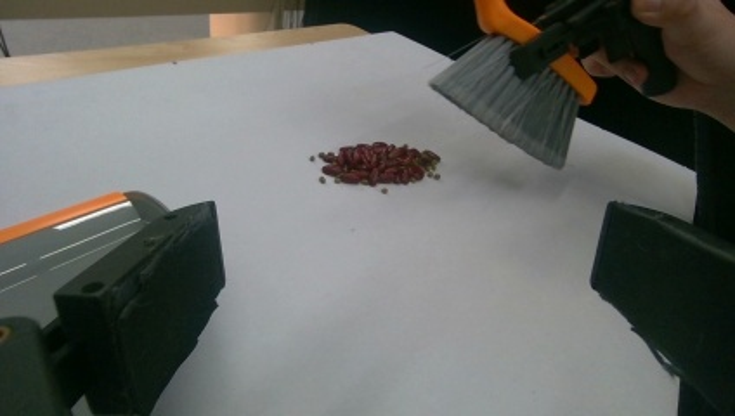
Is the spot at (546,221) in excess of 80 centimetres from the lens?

No.

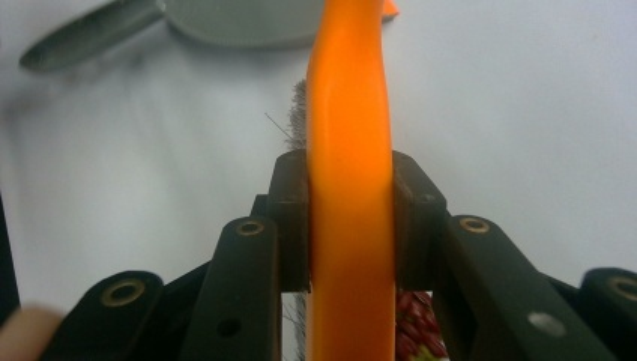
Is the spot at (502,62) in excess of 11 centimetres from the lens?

Yes.

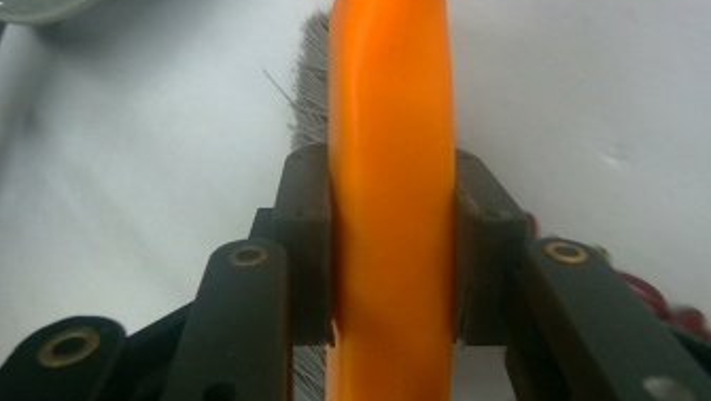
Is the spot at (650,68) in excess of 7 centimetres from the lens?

Yes.

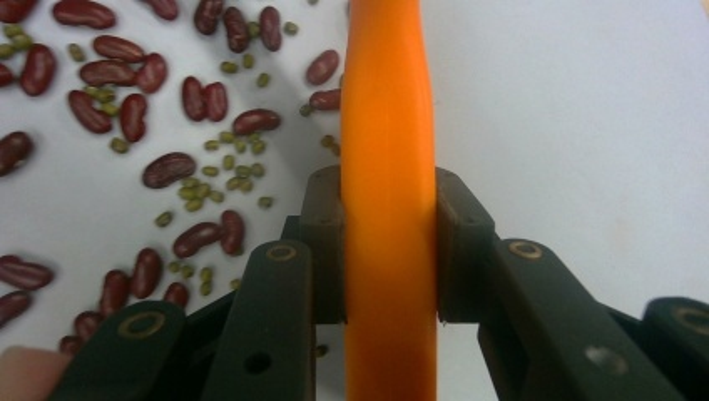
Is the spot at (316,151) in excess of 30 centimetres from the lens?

No.

